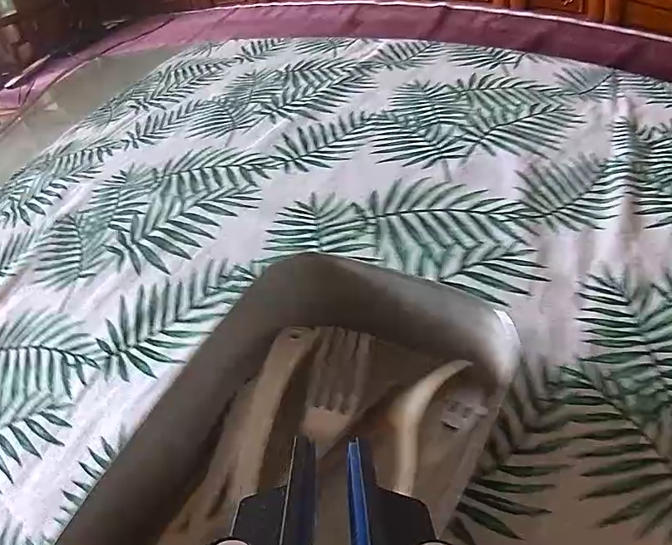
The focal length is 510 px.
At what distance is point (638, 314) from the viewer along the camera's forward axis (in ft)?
0.821

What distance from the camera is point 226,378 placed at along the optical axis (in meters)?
0.231

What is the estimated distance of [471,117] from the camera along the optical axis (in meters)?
0.419

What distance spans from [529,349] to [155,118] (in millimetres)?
466

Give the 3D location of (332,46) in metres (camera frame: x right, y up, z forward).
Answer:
(-0.004, 0.286, 0.601)

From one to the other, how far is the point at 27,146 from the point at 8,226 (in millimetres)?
211

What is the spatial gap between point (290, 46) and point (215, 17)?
811 mm

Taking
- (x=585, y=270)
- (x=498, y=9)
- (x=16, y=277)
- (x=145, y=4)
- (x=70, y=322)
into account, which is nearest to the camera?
(x=585, y=270)

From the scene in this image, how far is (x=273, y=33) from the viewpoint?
3.450ft

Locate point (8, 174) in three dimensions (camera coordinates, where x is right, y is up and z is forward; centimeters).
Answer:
(-39.9, 13.2, 53.1)

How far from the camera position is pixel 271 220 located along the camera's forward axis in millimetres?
352

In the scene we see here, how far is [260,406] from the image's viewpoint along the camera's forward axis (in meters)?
0.218

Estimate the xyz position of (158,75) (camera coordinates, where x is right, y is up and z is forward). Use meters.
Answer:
(-0.243, 0.280, 0.648)

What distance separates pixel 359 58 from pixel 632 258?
39.5cm

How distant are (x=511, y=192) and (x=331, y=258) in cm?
16.8

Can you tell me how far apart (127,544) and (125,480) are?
0.033m

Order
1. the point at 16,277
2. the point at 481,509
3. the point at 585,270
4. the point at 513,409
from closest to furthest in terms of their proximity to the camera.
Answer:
the point at 481,509
the point at 513,409
the point at 585,270
the point at 16,277

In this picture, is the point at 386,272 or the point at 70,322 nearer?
the point at 386,272

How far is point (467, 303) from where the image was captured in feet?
0.680

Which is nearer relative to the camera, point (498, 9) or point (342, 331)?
point (342, 331)

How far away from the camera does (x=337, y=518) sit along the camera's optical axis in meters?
0.198

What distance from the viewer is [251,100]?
51.5 cm

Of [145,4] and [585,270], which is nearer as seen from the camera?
[585,270]
